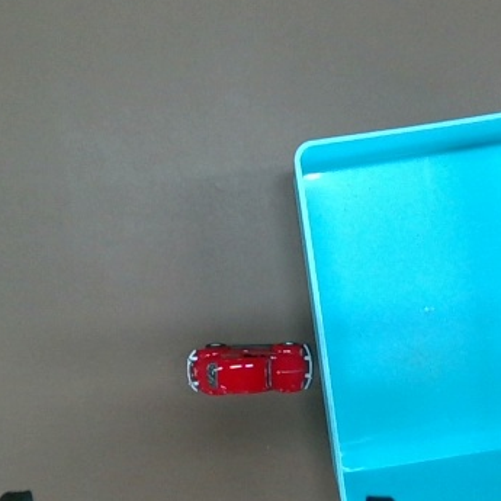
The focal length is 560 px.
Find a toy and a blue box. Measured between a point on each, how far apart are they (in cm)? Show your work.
Toy: at (220, 369), depth ≈ 50.5 cm
Blue box: at (462, 251), depth ≈ 53.2 cm
Gap in the image plane ≈ 25.3 cm
Depth gap = 53.2 - 50.5 = 2.7 cm
Distance = √(gap in the image plane² + depth gap²) = √(25.3² + 2.7²) = 25.4 cm
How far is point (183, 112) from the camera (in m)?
0.518
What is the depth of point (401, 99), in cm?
51.8
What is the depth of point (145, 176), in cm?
52.4
